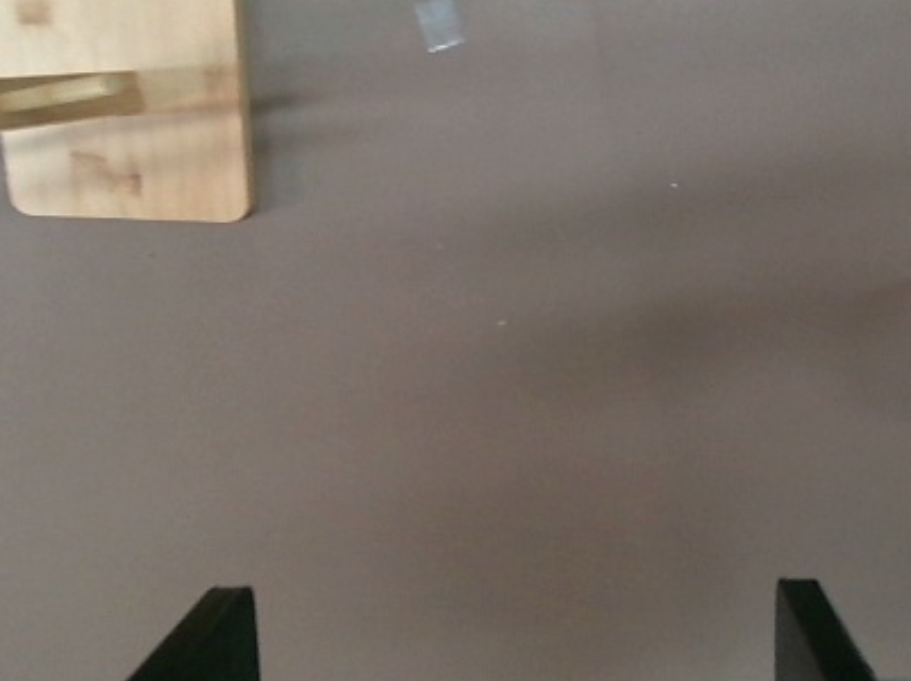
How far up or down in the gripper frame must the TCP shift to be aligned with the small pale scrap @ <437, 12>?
19 centimetres up.

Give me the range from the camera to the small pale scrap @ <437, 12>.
About 54 centimetres.

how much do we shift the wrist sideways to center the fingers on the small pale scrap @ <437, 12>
8 centimetres left.

